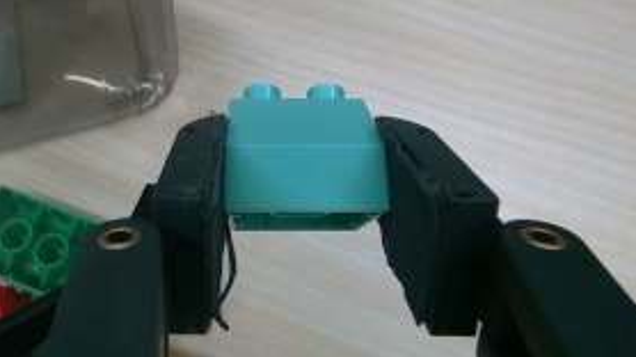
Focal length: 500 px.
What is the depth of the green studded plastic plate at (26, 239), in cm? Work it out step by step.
True size ~ 3.3 cm
Edge pixels: (5, 281), (46, 199)
Apparent size = sqrt((46 - 5)**2 + (281 - 199)**2) = 92 px
Distance = focal length * true size / apparent size = 500 * 3.3 / 92 = 17.9 cm
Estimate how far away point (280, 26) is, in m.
0.267
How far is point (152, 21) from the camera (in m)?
0.182
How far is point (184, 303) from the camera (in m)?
0.076
